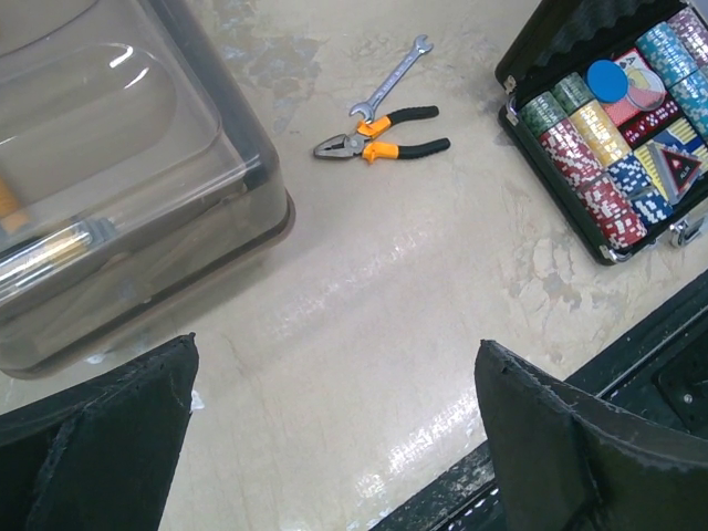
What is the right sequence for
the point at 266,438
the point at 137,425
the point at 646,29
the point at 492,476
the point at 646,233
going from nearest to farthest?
the point at 137,425 < the point at 266,438 < the point at 492,476 < the point at 646,233 < the point at 646,29

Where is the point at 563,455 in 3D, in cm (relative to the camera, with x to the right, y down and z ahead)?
(3.8, 3.4, 8.4)

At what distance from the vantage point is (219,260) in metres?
0.328

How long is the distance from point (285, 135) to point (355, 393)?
0.261 m

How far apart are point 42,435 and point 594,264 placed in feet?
1.760

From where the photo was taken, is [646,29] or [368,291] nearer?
[368,291]

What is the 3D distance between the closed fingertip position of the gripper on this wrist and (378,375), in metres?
0.312

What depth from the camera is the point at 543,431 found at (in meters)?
0.092

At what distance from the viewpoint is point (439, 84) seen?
520mm

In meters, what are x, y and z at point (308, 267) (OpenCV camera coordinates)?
(-0.044, 0.002, 0.456)

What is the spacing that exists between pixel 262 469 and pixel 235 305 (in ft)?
0.481

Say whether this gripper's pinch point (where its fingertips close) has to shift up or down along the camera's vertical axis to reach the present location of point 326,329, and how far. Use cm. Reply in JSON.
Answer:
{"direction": "down", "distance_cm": 3.4}

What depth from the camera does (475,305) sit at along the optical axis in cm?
47.8

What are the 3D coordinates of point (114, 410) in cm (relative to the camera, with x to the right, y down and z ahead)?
(-4.8, 2.9, 9.6)

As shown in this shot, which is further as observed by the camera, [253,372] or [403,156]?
[403,156]

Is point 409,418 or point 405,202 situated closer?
point 409,418

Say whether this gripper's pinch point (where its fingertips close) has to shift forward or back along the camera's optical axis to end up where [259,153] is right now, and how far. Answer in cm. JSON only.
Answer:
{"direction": "forward", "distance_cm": 10.8}

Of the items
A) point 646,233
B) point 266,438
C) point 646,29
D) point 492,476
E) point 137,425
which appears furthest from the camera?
point 646,29

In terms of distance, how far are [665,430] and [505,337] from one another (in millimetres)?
413

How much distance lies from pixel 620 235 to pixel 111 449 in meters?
0.502

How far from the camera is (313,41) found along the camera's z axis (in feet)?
1.654

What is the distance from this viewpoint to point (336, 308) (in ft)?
1.488

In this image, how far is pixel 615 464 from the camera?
67mm

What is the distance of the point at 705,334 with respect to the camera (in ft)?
1.657

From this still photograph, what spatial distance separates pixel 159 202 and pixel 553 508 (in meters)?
0.217

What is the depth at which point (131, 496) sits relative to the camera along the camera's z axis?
103 mm

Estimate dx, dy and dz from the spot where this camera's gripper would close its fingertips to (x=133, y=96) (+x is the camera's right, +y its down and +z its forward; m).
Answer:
(-0.107, -0.112, 0.095)
